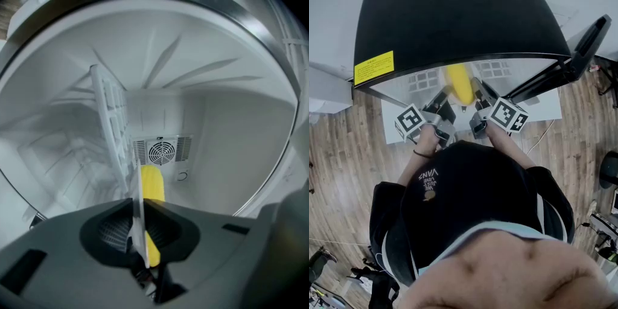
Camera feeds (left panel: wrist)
The distance from the camera to the round fan grille at column 160, row 151 comes out to 269 millimeters.
From the lens, the white grid shelf at column 107, row 115 is about 58 millimeters away.
Point column 170, row 102 has a depth from the camera of 209 millimeters.
The depth of point column 217, row 176 is 227 millimeters.
Going straight from the white grid shelf at column 107, row 115 to the round fan grille at column 160, row 151 covers 218 millimeters.
The camera is separated from point column 95, row 146 by 230 millimeters.
Straight-line distance, point column 165, row 189 to point column 189, row 151: 178 millimeters.
Between point column 165, row 189 and point column 213, row 200, the nearer to the camera turns out to be point column 213, row 200.
